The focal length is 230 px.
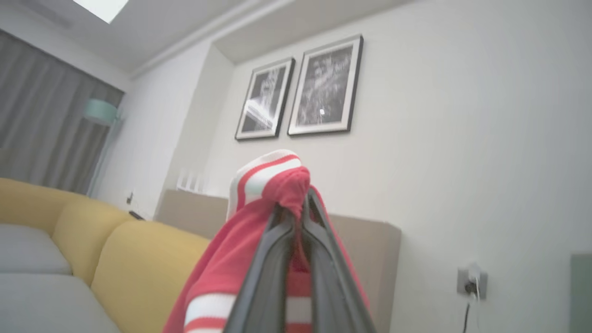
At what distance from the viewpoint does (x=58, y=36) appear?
2459 millimetres

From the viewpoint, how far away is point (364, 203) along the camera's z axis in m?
1.066

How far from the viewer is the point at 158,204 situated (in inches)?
59.73

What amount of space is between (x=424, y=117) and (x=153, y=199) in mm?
1732

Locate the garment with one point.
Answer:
[273,178]

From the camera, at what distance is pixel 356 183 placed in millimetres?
1119

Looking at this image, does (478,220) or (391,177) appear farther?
(391,177)

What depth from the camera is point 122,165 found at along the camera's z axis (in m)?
2.058

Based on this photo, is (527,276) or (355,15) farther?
(355,15)

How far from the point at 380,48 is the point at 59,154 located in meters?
3.538

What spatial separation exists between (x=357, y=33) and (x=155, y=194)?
1.751 m

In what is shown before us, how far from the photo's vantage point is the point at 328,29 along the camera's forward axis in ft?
5.230

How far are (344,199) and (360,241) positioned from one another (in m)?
0.363

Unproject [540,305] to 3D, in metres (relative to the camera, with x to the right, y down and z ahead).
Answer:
(0.771, 0.410, 0.658)

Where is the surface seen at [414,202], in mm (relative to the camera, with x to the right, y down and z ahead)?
(503, 111, 956)

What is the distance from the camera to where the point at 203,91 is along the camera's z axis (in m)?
1.890

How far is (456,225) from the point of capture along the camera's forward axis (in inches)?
33.55

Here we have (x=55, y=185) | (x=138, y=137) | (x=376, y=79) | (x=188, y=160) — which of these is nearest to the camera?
(x=376, y=79)
